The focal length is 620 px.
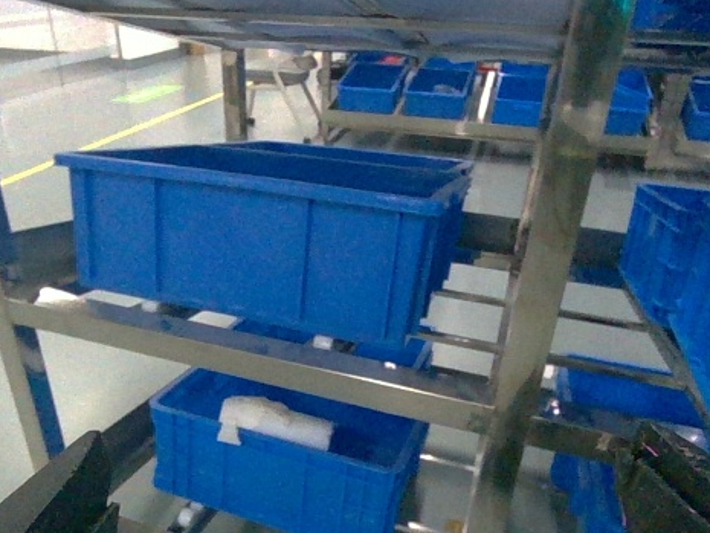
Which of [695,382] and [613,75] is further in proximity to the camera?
[695,382]

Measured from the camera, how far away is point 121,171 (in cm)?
73.0

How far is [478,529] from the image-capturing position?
69.1 centimetres

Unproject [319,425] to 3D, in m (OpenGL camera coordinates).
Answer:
(-0.054, -0.244, -0.933)

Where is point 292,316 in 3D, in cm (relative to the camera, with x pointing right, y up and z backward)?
(-7.3, -5.9, -71.5)

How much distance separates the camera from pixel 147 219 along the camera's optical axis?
738mm

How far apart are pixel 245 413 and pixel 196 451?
11.8 centimetres

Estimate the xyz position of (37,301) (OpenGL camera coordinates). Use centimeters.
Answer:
(-40.5, -4.5, -76.5)

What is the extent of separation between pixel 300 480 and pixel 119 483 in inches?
15.87

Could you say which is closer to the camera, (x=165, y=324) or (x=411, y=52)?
(x=165, y=324)

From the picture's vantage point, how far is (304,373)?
66.8 cm

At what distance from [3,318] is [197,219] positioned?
0.313m

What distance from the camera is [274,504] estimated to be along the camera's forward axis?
954mm

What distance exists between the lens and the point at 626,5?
45.2cm

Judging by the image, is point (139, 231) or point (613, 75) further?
point (139, 231)

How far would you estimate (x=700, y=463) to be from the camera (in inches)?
3.36

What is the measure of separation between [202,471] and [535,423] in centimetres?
58.9

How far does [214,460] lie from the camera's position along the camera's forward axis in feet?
3.158

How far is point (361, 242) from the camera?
26.37 inches

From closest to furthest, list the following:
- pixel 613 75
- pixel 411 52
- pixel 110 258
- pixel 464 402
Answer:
pixel 613 75 < pixel 464 402 < pixel 110 258 < pixel 411 52

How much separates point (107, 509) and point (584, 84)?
0.469 metres

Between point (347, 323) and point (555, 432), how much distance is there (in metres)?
0.245

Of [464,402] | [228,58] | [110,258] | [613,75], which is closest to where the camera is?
[613,75]
